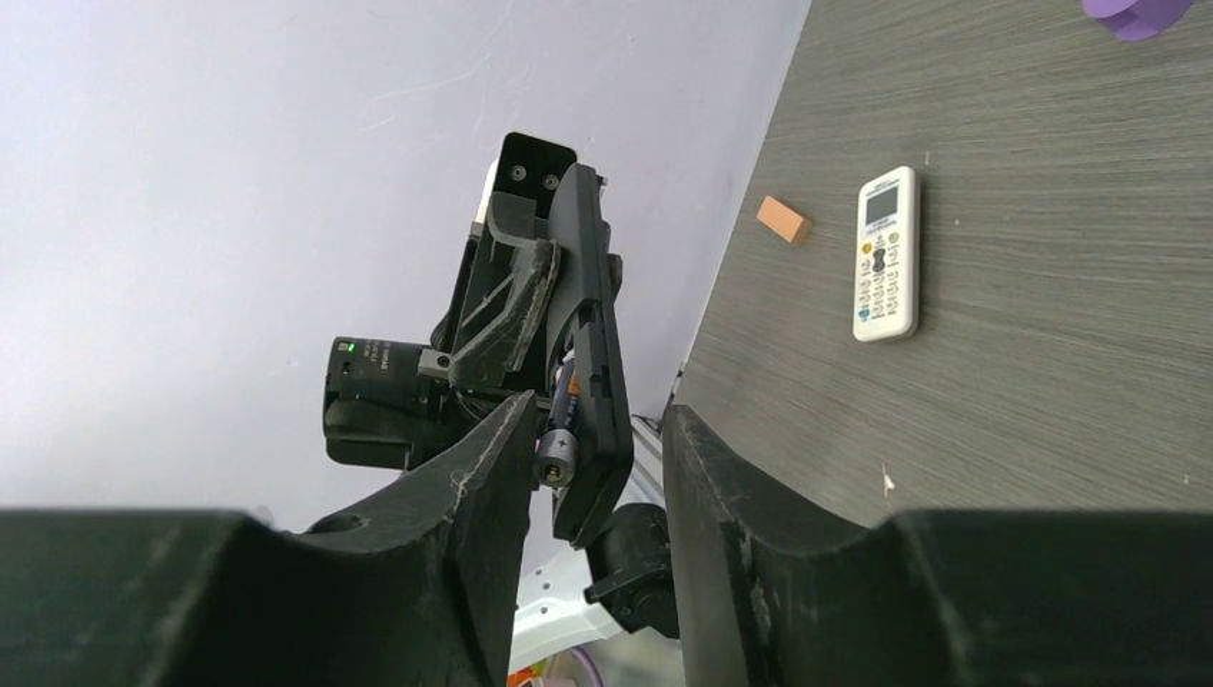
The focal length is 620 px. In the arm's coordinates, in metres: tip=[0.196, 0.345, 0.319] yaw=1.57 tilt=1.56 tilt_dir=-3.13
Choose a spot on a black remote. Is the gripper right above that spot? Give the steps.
Black remote: pixel (594, 329)
Spot straight below the gripper: (597, 415)
Error right in the image ≈ 0.002 m
Error up in the image ≈ 0.025 m
Image right, in the arm's axes = (cos(yaw), sin(yaw)) = (cos(1.57), sin(1.57)) = (0.001, 1.000)
Image up, in the arm's axes = (-sin(yaw), cos(yaw)) = (-1.000, 0.001)
Move = error right × image right + error up × image up = 0.002 × (0.001, 1.000) + 0.025 × (-1.000, 0.001) = (-0.025, 0.002) m
Target = tip + move = (0.196, 0.345) + (-0.025, 0.002) = (0.171, 0.347) m
Length of the move = √((-0.025)² + 0.002²) = 0.025 m
Lined up (within 0.02 m)? 0.025 ≥ 0.02, so no
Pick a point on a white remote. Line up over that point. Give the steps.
White remote: pixel (886, 255)
Spot straight below the gripper: (597, 415)
Error right in the image ≈ -0.076 m, ignoring height (the point only appears right of the landing spot because of the viewpoint)
Error up in the image ≈ 0.254 m
Image right, in the arm's axes = (cos(yaw), sin(yaw)) = (cos(1.57), sin(1.57)) = (0.001, 1.000)
Image up, in the arm's axes = (-sin(yaw), cos(yaw)) = (-1.000, 0.001)
Move = error right × image right + error up × image up = -0.076 × (0.001, 1.000) + 0.254 × (-1.000, 0.001) = (-0.254, -0.076) m
Target = tip + move = (0.196, 0.345) + (-0.254, -0.076) = (-0.058, 0.269) m
Length of the move = √((-0.254)² + (-0.076)²) = 0.265 m
Lined up to begin with (within 0.02 m)? 0.265 ≥ 0.02, so no
